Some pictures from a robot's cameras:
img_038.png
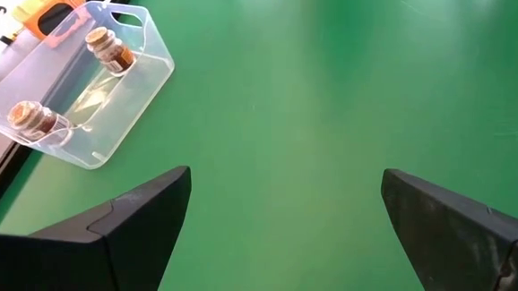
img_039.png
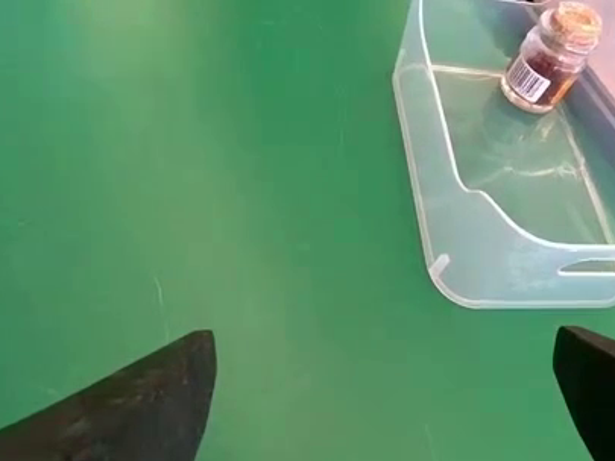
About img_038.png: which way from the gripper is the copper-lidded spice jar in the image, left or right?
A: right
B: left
B
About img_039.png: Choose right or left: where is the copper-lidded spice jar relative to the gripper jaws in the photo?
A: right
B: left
A
